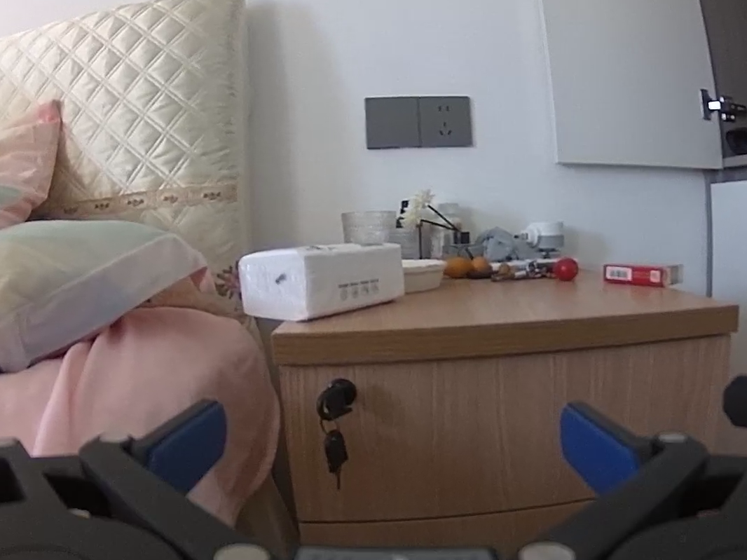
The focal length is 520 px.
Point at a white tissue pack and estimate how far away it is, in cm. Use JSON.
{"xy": [323, 282], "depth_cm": 43.5}
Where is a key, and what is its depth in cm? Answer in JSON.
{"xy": [335, 453], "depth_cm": 37.8}
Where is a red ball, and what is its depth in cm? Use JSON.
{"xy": [566, 269], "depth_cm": 63.1}
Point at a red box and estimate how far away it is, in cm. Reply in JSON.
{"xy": [642, 275], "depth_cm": 54.8}
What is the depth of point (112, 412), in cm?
30.8
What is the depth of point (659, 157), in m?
0.834
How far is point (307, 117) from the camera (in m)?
0.812
